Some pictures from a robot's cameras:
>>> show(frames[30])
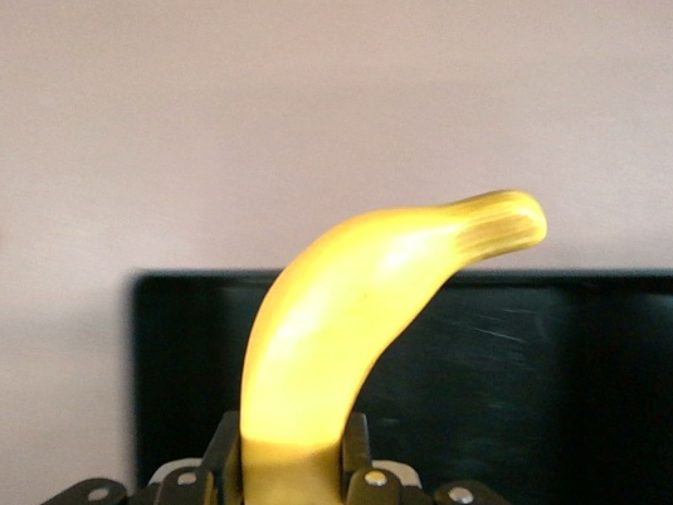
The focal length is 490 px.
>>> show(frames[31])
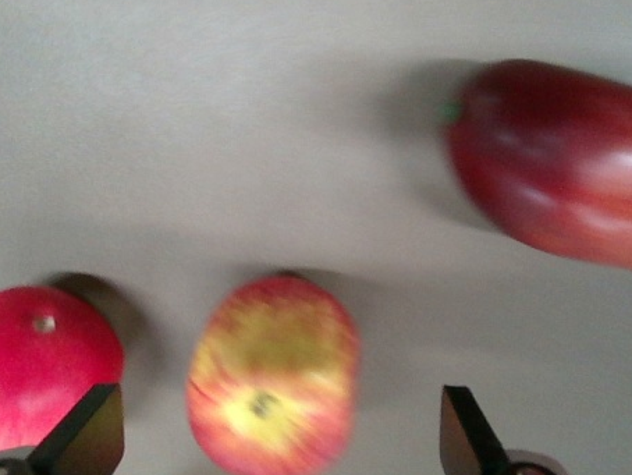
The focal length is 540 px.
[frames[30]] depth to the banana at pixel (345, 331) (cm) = 13.3
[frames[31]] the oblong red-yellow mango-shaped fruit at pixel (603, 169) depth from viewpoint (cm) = 16.6
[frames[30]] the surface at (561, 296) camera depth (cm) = 35.7
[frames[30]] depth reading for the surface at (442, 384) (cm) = 36.2
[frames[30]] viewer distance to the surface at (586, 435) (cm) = 35.2
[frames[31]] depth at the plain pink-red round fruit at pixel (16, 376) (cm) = 20.3
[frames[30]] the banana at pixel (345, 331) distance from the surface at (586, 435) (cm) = 30.5
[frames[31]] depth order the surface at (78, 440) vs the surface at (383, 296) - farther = surface at (383, 296)
